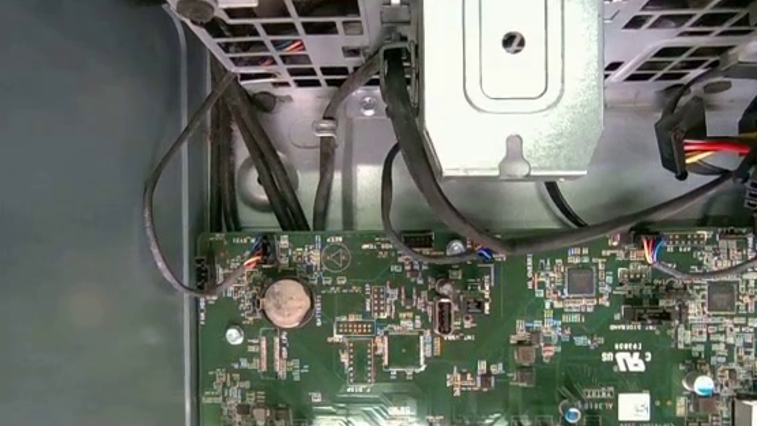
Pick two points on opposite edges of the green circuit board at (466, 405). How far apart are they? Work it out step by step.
Physical span ≈ 22.6 cm
Opposite edges: (201, 401), (733, 410)
Span in the image = sqrt((733 - 201)^2 + (410 - 401)^2) = 532 px
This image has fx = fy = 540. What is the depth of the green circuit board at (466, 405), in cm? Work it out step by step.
Distance from the camera = focal length * physical span / span in the image = 540 * 22.6 / 532 = 22.9 cm
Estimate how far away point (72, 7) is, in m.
0.15
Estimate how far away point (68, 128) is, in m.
0.15
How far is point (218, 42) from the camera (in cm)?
18.5
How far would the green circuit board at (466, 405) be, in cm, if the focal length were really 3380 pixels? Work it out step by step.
Distance from the camera = focal length * physical span / span in the image = 3380 * 22.6 / 532 = 143.6 cm
